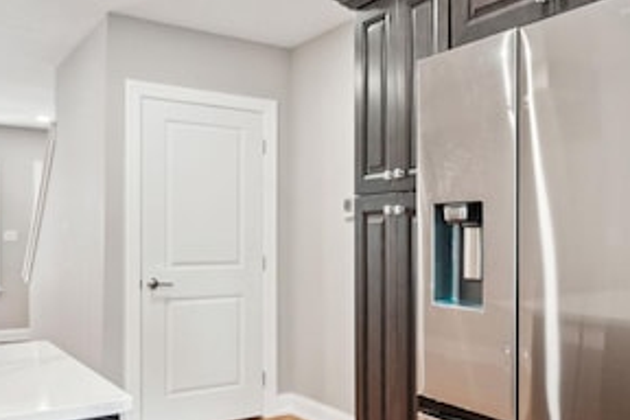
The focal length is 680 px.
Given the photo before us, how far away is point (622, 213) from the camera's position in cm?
147

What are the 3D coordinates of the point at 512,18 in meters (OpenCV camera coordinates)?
(0.59, -0.57, 1.99)

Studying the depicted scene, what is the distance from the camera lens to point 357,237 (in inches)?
113

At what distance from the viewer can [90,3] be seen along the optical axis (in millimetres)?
4367

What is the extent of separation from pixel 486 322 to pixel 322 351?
2.74 m

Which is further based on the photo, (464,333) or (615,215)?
(464,333)

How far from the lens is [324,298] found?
4.46m

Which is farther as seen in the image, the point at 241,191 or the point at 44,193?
the point at 44,193

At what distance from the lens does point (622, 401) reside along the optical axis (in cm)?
144

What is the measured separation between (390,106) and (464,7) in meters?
0.55

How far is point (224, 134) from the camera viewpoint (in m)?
4.74

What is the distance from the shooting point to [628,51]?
58.0 inches

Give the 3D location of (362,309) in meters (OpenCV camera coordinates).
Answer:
(0.20, 0.41, 2.81)

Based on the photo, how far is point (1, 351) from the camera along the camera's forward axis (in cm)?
199

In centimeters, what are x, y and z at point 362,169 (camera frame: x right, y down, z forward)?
(20, -16, 282)

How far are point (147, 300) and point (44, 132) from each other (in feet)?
17.7

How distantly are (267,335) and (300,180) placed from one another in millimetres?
1080

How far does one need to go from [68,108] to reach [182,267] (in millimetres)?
1678

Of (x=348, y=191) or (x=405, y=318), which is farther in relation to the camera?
(x=348, y=191)

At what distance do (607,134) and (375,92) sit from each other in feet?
4.43

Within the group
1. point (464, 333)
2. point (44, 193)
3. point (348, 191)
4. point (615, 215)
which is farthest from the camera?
point (44, 193)

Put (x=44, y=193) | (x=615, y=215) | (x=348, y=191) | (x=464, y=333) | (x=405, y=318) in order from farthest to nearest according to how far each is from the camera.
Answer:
(x=44, y=193), (x=348, y=191), (x=405, y=318), (x=464, y=333), (x=615, y=215)

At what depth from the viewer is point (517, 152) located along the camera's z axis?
5.84ft
